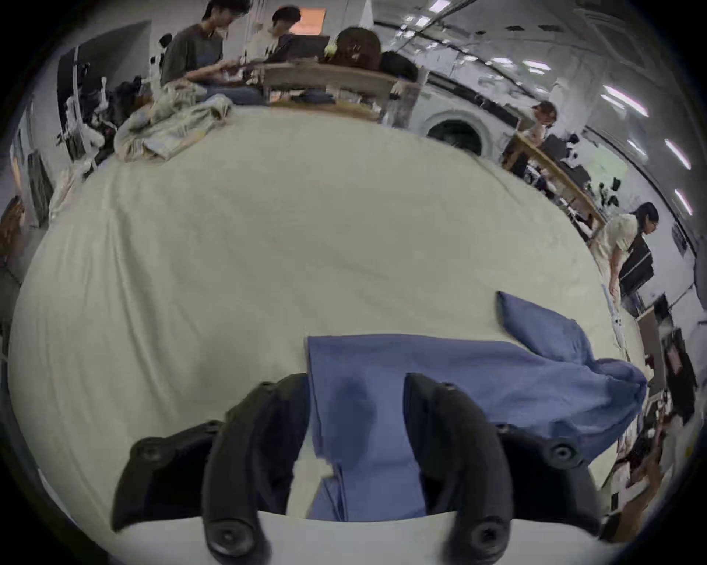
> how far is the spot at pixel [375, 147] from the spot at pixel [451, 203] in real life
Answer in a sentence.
The spot at pixel [451, 203] and the spot at pixel [375, 147] are 9 in apart.
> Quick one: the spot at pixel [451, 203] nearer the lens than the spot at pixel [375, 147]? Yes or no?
yes
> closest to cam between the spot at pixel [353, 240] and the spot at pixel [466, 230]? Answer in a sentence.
Of the spot at pixel [353, 240] and the spot at pixel [466, 230], the one in front from the camera's view is the spot at pixel [353, 240].
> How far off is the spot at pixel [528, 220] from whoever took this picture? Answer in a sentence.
The range from the camera to the spot at pixel [528, 220] is 17 in.
